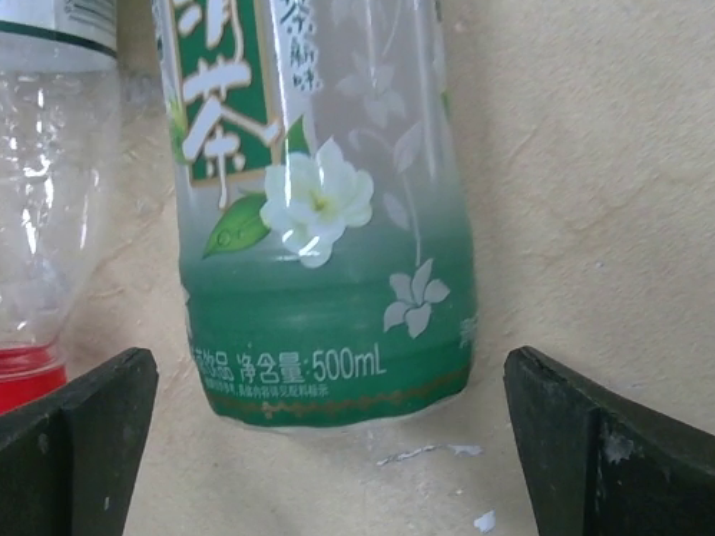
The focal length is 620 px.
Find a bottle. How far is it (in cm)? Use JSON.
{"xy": [330, 278], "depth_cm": 10.9}
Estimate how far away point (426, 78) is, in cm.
11.7
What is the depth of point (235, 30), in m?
0.108
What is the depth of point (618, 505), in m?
0.091
